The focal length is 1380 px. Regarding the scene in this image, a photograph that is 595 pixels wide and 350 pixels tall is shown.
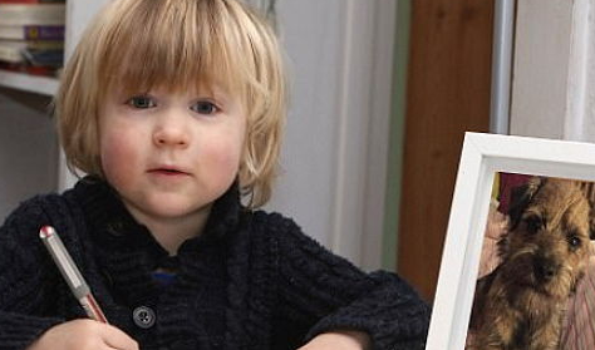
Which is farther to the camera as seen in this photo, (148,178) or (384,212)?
(384,212)

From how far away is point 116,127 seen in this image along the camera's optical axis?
1331 mm

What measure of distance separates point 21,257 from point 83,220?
0.10 meters

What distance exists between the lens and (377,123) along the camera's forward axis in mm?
2465

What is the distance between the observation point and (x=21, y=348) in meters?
1.11

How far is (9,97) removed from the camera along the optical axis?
9.68 ft

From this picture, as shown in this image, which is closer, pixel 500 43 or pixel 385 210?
pixel 500 43

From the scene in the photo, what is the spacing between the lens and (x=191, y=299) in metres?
1.38

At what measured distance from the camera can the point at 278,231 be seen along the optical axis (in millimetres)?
1423

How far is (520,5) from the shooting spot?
73.8 inches

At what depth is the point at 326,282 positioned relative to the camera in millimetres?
1372

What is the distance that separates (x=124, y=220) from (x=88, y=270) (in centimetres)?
6

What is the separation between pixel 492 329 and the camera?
1.10 m

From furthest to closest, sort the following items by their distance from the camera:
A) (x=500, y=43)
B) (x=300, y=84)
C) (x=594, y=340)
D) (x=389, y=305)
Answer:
1. (x=300, y=84)
2. (x=500, y=43)
3. (x=389, y=305)
4. (x=594, y=340)

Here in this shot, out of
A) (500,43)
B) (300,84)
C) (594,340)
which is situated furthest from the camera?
(300,84)

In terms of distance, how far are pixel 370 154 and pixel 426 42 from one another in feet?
0.77

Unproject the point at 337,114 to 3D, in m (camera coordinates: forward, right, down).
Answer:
(2.45, 0.07, -0.11)

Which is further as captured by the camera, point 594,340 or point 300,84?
point 300,84

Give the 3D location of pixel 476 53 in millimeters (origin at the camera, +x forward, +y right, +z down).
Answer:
(2271, 294, -200)

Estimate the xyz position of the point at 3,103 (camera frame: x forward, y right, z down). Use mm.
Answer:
(2937, -625, -152)

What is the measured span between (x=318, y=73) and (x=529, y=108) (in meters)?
0.63

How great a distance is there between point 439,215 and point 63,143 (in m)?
1.02

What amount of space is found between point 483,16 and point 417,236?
0.42 meters
